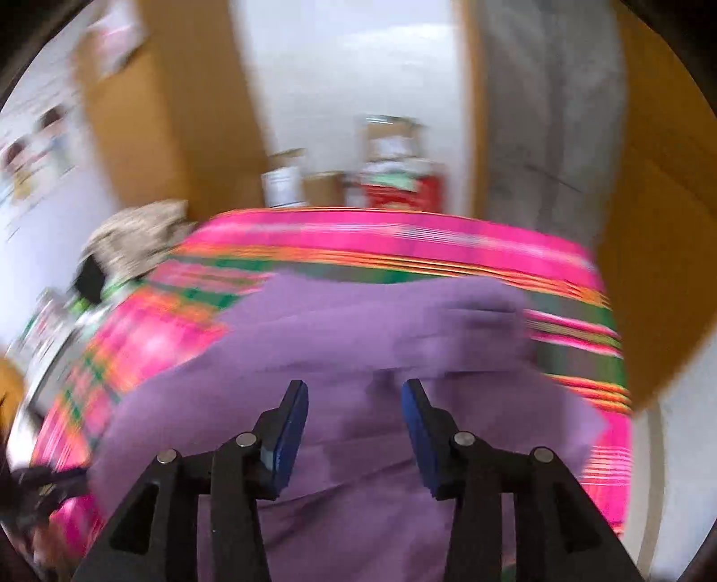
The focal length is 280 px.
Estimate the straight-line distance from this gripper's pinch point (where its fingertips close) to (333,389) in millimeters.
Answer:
62

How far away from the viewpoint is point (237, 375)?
213 mm

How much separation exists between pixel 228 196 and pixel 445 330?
3.808 ft

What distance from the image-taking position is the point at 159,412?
0.602 feet

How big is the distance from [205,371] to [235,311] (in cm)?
10.0

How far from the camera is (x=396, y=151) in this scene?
0.909m

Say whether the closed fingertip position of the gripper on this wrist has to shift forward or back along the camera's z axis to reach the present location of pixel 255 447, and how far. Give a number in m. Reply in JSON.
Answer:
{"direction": "back", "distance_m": 0.058}

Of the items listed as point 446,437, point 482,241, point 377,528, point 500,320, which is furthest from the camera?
point 482,241

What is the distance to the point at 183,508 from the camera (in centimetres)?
5.0

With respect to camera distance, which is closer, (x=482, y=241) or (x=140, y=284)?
(x=482, y=241)

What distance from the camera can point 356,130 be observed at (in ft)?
3.335

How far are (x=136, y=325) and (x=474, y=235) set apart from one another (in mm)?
543

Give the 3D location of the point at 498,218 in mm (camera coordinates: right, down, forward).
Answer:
(781, -530, 1300)

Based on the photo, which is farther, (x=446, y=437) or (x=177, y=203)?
(x=177, y=203)

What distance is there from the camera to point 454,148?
0.921 m

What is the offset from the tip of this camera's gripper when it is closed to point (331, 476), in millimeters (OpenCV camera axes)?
(-15, 58, 12)

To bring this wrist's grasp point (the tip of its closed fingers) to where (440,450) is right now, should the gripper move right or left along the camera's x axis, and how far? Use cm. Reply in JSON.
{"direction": "right", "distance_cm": 2.4}

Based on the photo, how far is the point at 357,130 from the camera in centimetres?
101.1

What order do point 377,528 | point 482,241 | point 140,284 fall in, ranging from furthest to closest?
point 140,284 → point 482,241 → point 377,528

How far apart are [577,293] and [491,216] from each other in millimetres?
1262

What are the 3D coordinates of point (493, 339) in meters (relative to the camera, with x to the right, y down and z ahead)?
(0.095, 0.017, 0.173)

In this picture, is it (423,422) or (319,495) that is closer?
(423,422)

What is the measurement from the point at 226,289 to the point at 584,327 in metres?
0.449

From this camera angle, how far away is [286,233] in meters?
0.438

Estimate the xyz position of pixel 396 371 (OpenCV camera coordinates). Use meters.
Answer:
(0.028, 0.039, 0.184)

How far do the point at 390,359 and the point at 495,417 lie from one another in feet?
0.267

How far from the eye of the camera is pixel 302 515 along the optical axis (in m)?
0.127
